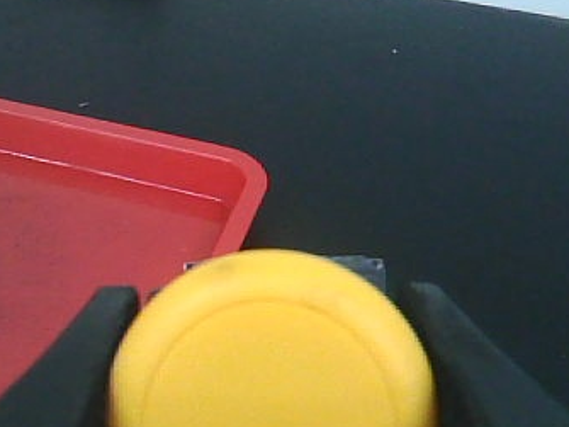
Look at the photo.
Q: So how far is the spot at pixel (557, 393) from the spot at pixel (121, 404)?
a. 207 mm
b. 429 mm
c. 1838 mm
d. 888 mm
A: b
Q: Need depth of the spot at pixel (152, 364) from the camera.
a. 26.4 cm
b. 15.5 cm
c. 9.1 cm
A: c
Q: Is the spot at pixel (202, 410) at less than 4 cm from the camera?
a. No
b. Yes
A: a
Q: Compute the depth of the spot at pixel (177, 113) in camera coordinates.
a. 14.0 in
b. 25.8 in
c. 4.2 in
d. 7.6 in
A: b
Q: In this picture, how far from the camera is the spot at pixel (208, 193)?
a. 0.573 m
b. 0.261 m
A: a
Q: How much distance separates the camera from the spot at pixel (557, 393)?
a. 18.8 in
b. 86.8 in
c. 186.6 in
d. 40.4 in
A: a
